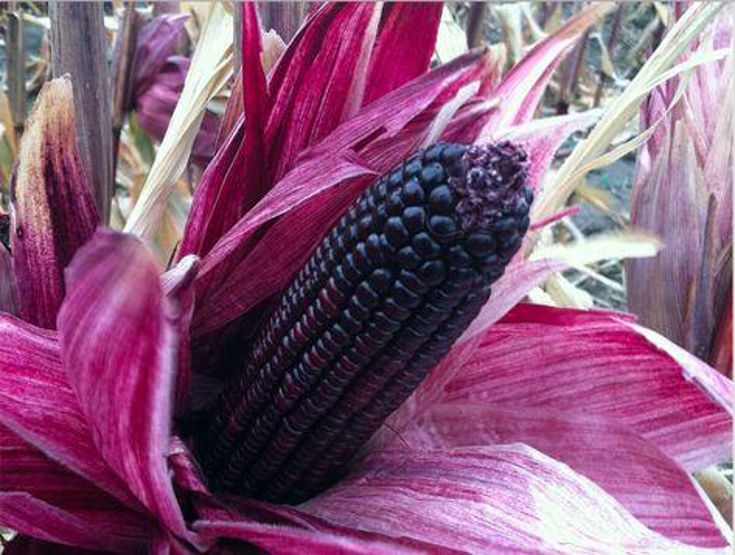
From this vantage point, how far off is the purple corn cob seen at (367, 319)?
Maybe 463 mm.
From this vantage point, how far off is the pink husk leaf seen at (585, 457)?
Maybe 528 mm.
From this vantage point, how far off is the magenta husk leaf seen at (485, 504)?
Maybe 474 mm.
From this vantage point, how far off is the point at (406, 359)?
Maybe 472 mm.
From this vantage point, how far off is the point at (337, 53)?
Maybe 499 mm.
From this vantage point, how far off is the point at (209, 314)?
Maybe 503 mm.
